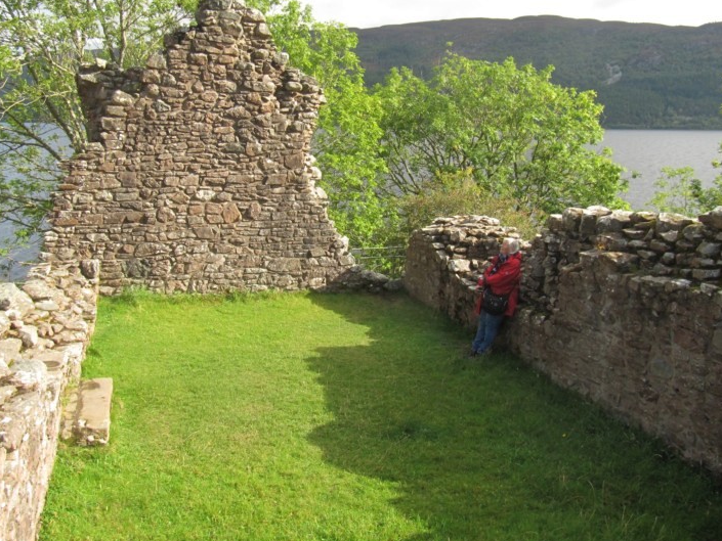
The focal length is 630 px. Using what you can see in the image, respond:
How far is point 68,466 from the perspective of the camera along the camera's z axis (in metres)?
5.94

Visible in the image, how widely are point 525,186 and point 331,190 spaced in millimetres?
9288

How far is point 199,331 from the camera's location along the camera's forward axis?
1067 centimetres

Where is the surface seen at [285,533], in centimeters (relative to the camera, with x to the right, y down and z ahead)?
(-64, 221, 530)

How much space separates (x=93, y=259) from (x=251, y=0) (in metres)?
16.5

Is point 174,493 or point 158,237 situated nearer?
point 174,493

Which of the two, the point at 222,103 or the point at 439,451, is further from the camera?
the point at 222,103

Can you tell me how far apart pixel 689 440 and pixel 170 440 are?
5.29m

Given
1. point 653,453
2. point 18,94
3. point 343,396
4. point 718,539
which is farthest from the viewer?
point 18,94

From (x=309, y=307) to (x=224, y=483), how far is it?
6.48 m

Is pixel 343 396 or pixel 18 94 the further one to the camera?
pixel 18 94

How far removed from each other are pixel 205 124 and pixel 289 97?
1749mm

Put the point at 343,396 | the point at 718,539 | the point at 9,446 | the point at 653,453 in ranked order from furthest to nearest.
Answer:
the point at 343,396
the point at 653,453
the point at 718,539
the point at 9,446

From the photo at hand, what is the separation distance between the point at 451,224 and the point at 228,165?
180 inches

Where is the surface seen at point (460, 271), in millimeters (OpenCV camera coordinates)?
(1771, 18, 11355)

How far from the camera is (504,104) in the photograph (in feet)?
94.9

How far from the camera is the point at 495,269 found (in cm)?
952

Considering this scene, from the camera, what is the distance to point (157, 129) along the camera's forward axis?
11.9m

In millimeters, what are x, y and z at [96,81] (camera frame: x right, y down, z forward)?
(-4914, -3524, 11721)

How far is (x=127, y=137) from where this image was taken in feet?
38.7

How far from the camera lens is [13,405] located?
15.0 ft

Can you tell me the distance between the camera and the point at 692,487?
19.1 ft

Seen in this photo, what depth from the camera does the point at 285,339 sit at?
10458mm
